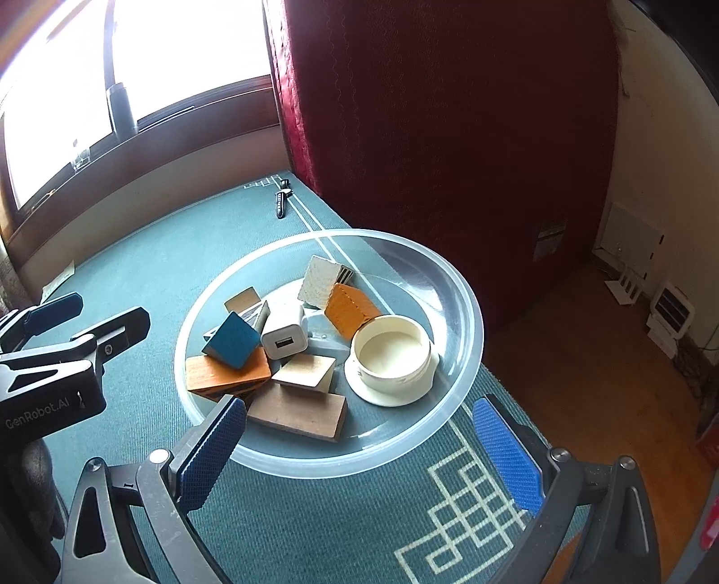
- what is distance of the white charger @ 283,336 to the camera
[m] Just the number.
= 0.176
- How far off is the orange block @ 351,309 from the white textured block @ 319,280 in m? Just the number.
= 0.070
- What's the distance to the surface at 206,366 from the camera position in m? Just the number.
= 0.161
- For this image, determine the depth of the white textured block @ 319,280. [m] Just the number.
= 0.236
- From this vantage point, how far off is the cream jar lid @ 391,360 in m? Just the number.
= 0.182
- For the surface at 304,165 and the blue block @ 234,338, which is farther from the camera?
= surface at 304,165
